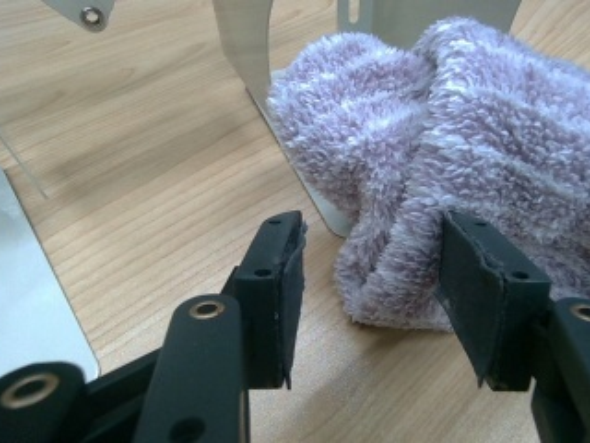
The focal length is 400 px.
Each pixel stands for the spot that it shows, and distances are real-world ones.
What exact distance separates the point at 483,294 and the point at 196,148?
0.163 m

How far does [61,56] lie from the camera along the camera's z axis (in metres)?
0.273

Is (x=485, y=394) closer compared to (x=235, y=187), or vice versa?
(x=485, y=394)

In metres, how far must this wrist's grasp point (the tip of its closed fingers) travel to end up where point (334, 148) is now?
0.034

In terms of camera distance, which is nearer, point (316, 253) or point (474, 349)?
point (474, 349)

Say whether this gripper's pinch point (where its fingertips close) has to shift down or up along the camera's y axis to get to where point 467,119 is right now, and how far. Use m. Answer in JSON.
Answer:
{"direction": "up", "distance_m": 0.032}

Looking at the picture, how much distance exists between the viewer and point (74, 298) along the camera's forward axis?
0.151 metres

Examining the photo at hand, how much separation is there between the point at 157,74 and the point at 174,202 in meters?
0.113

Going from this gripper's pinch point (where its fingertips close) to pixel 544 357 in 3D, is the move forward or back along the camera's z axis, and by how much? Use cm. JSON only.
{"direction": "back", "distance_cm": 4.6}

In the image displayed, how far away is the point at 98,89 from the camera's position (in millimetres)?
245

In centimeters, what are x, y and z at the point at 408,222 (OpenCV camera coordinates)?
(2.9, 0.0, 10.0)

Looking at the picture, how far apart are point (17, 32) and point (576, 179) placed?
1.162 ft

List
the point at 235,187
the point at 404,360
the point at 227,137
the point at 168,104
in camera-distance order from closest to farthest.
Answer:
the point at 404,360 < the point at 235,187 < the point at 227,137 < the point at 168,104

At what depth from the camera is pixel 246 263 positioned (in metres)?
0.079

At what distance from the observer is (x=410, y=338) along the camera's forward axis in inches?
5.19

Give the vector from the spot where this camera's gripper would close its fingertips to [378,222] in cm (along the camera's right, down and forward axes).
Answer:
(0.6, -0.2, 1.7)

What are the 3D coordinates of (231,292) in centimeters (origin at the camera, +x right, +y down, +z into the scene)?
(-1.2, 1.4, 7.9)

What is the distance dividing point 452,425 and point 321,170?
89 millimetres

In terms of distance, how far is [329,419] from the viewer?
0.386 ft

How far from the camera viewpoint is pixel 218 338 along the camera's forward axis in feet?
0.204

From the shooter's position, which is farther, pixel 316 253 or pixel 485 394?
pixel 316 253

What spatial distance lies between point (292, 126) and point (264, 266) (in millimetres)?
72

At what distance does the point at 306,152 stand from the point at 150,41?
0.671 feet

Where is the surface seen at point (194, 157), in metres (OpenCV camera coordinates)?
(-0.048, -0.031, 0.199)

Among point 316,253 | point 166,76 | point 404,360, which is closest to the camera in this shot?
point 404,360

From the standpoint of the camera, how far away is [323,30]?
0.286 m

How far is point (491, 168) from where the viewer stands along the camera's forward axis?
0.112 metres
